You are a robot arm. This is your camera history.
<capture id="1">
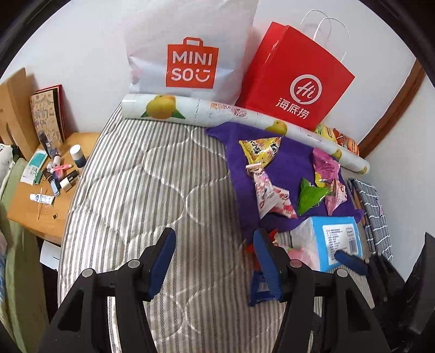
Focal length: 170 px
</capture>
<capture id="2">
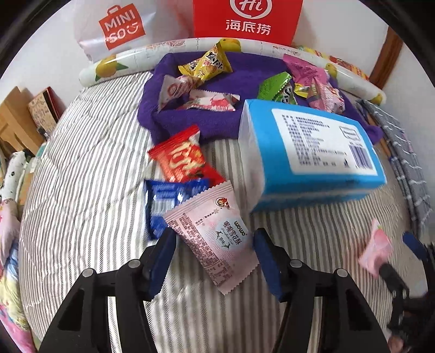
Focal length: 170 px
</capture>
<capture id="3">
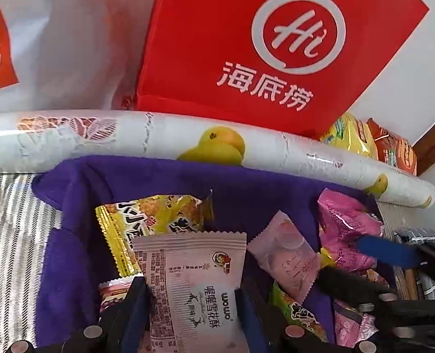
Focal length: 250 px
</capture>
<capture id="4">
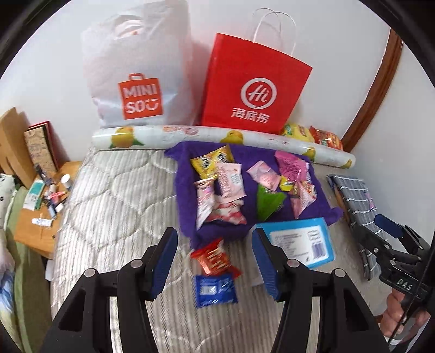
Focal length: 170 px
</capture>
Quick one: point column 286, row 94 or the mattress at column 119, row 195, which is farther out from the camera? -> Point column 286, row 94
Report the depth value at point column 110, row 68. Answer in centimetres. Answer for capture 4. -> Roughly 20.7 cm
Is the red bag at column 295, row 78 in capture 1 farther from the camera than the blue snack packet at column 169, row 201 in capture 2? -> Yes
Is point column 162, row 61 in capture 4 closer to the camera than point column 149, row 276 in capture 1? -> No
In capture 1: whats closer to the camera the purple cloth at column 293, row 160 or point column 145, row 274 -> Point column 145, row 274
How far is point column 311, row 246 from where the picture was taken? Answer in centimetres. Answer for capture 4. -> Roughly 22.7 cm
